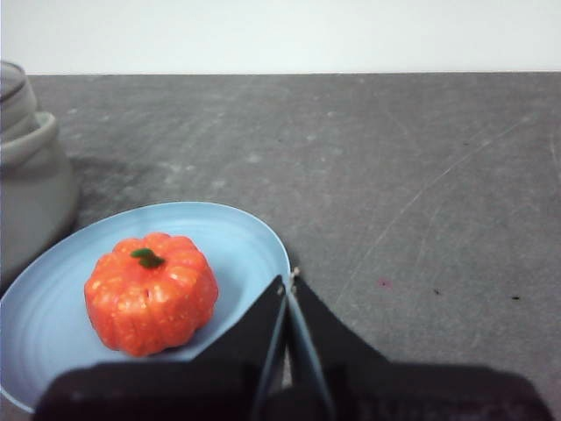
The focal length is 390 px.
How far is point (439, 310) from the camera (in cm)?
27.6
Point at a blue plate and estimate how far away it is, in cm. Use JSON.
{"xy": [49, 338], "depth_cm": 27.2}
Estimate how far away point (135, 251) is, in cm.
23.6
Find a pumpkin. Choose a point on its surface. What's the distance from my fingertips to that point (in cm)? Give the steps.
Where the fingertips would meet: pixel (287, 285), depth ≈ 13.4 cm
Pumpkin: pixel (151, 291), depth ≈ 23.1 cm
Forward = object depth - fingertip depth = 23.1 - 13.4 = 9.7 cm
Right of the fingertips ≈ -7.9 cm
Down from the fingertips ≈ 2.2 cm
Distance = √(forward² + right² + down²) = √(9.7² + (-7.9)² + 2.2²) = 12.7 cm
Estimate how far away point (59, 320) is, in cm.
28.4
